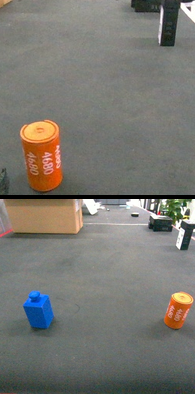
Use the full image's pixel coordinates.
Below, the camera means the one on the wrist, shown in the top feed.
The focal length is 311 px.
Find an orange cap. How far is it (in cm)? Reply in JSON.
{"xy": [41, 156], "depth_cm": 35.6}
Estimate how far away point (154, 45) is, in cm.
89.2
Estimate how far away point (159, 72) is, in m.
0.725
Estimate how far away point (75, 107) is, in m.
0.571
